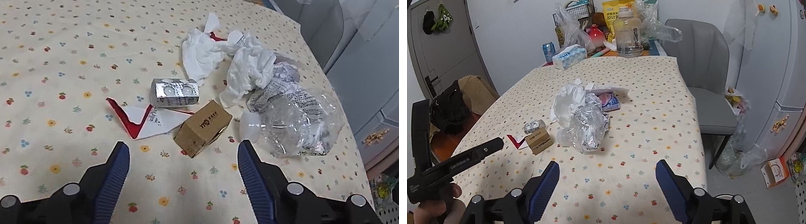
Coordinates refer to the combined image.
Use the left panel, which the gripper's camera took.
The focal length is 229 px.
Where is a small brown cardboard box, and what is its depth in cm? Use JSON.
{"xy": [201, 129], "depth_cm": 19.4}
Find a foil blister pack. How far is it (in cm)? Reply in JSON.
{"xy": [175, 92], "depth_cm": 21.8}
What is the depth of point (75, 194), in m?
0.07
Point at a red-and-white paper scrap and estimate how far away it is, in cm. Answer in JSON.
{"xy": [142, 119], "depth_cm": 21.3}
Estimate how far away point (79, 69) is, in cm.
23.7
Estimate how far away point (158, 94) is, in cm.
21.3
